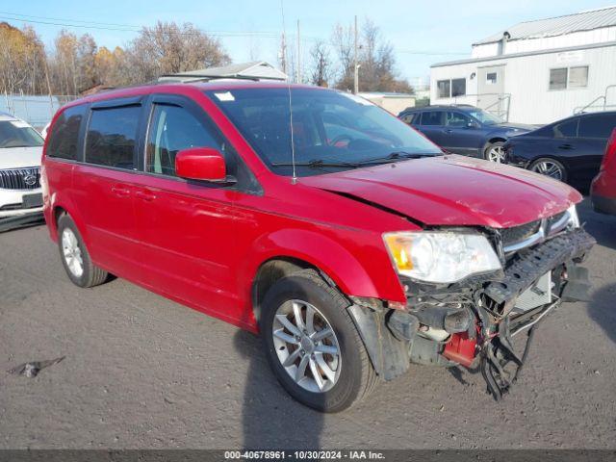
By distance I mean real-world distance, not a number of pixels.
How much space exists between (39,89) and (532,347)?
1949 inches

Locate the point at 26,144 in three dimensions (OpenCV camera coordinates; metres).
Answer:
(-4.95, -1.52, 9.16)

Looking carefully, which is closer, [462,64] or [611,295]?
[611,295]

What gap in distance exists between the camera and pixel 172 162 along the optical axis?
3.74 metres

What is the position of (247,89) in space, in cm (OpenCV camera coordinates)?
(-45, -105, 387)

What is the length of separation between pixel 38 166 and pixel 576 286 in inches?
308

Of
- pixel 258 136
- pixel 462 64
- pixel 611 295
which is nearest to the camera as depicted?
pixel 258 136

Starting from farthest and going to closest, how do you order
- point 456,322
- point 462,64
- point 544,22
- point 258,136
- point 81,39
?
point 81,39 > point 544,22 > point 462,64 > point 258,136 > point 456,322

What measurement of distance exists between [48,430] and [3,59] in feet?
142

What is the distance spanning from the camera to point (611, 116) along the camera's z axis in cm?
879

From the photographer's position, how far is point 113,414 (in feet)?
10.2

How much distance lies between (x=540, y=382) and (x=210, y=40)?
155ft

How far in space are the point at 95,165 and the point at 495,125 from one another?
11241 mm

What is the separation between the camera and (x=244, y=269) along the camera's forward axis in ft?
10.7

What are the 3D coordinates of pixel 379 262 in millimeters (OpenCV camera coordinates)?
(357, 156, 2592)

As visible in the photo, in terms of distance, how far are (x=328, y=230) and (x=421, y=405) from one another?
122 centimetres

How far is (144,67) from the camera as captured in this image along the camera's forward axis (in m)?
44.8

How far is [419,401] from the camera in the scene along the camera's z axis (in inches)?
123

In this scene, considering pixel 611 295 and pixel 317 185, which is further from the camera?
pixel 611 295

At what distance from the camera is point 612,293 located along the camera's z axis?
4.58 m

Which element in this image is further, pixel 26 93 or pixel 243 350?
pixel 26 93

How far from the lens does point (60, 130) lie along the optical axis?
532 cm

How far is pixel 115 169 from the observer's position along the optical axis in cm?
426
